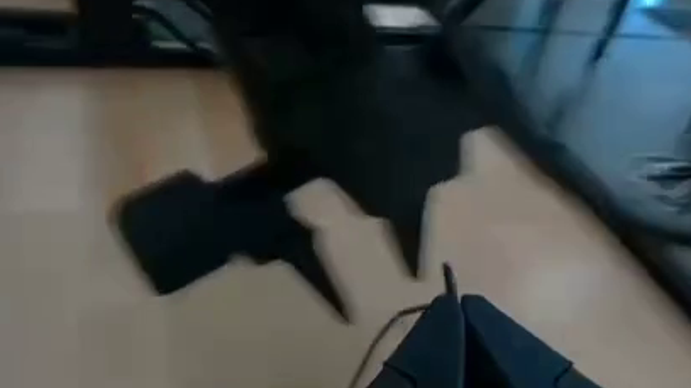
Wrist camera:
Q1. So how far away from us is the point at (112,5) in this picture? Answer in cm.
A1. Depth: 50.9 cm.

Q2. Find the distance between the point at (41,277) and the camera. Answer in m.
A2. Roughly 0.337 m.

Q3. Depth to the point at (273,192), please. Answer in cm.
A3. Around 24.0 cm.

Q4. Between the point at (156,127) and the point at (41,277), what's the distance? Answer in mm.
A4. About 168 mm, straight-line.

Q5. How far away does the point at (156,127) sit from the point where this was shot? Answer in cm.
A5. 46.9 cm, roughly.

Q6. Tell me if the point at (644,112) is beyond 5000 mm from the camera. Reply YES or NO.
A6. NO

